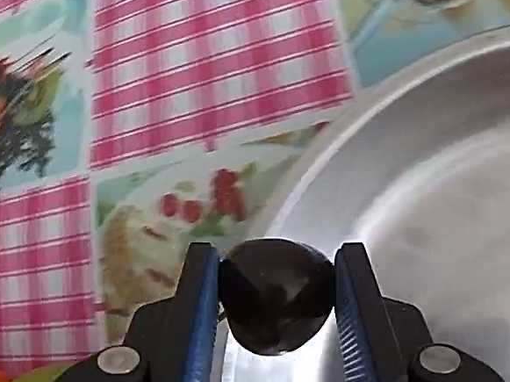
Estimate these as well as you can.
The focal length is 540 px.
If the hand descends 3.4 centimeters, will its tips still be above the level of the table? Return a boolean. true
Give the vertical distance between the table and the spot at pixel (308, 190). approx. 3.0 centimeters
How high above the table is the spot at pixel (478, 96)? approx. 1.9 centimeters
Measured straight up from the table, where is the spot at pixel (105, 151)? approx. 0.0 centimeters
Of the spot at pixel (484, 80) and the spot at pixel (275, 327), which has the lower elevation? the spot at pixel (484, 80)
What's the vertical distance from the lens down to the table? approx. 18.7 centimeters
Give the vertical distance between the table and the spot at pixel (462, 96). approx. 2.2 centimeters
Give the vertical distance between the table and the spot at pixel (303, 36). approx. 0.0 centimeters
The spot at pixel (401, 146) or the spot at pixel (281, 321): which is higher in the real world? the spot at pixel (281, 321)
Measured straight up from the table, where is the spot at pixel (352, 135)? approx. 3.1 centimeters
